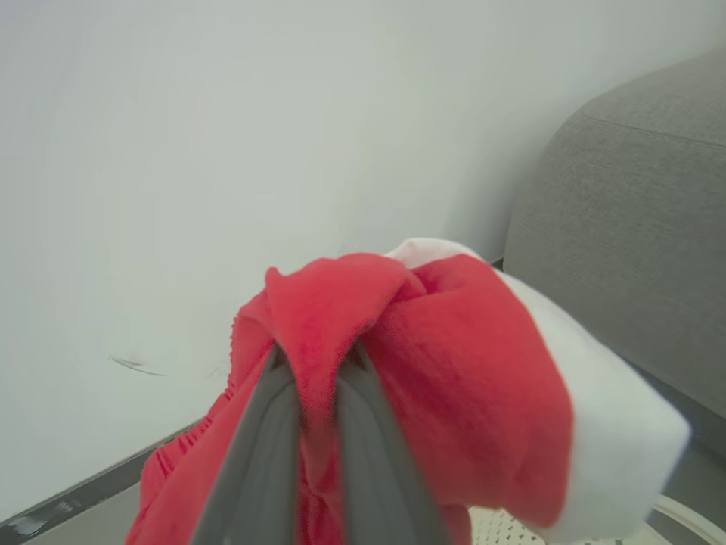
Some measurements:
Query: What depth does the camera see the surface at (x=29, y=352) at? Give it in cm.
Result: roughly 28.1 cm
Query: Could you estimate how far the surface at (x=56, y=138) is from the camera? Give it in cm.
Result: roughly 22.4 cm
Query: Work out which of the surface at (x=209, y=139) and the surface at (x=511, y=55) is closer to the camera.
Result: the surface at (x=209, y=139)
Query: I want to know how far the surface at (x=151, y=121) is from the camera. Give it in cm.
Result: roughly 25.3 cm
Query: Less than 21 cm from the camera: is that where the surface at (x=356, y=35) is?
Result: no
Query: Distance of the surface at (x=607, y=172) from camera < 16 cm?
Result: no
Query: Quick check: how far is the surface at (x=356, y=35) from the surface at (x=511, y=55)? Give it in cm.
Result: roughly 21.3 cm
